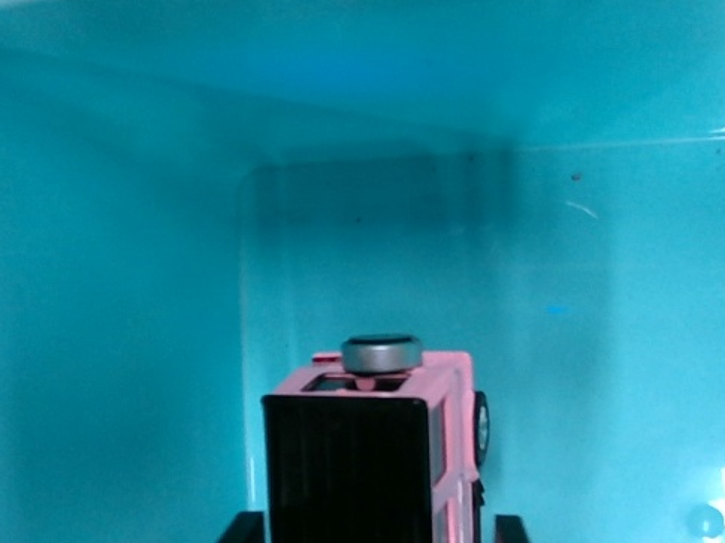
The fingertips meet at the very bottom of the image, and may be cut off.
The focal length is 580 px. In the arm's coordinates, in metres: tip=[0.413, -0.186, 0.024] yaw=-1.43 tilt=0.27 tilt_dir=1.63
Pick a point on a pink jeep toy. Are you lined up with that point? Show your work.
Pink jeep toy: at (378, 427)
Where the gripper would land: (382, 542)
Error right in the image: about 0.011 m
Error up in the image: about 0.042 m
Image right, in the arm's axes = (cos(yaw), sin(yaw)) = (cos(-1.43), sin(-1.43)) = (0.140, -0.990)
Image up, in the arm's axes = (-sin(yaw), cos(yaw)) = (0.990, 0.140)
Move = error right * image right + error up * image up = 0.011 * (0.140, -0.990) + 0.042 * (0.990, 0.140) = (0.043, -0.005) m
Target = tip + move = (0.413, -0.186) + (0.043, -0.005) = (0.456, -0.191) m
Length of the move = sqrt(0.043^2 + (-0.005)^2) = 0.043 m
Lined up (within 0.02 m)? 0.043 >= 0.02, so no
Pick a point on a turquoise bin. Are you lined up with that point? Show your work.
Turquoise bin: at (604, 183)
Where the gripper would land: (382, 542)
Error right in the image: about 0.060 m
Error up in the image: about 0.102 m
Image right, in the arm's axes = (cos(yaw), sin(yaw)) = (cos(-1.43), sin(-1.43)) = (0.140, -0.990)
Image up, in the arm's axes = (-sin(yaw), cos(yaw)) = (0.990, 0.140)
Move = error right * image right + error up * image up = 0.060 * (0.140, -0.990) + 0.102 * (0.990, 0.140) = (0.109, -0.045) m
Target = tip + move = (0.413, -0.186) + (0.109, -0.045) = (0.522, -0.231) m
Length of the move = sqrt(0.109^2 + (-0.045)^2) = 0.118 m
Lined up (within 0.02 m)? 0.118 >= 0.02, so no
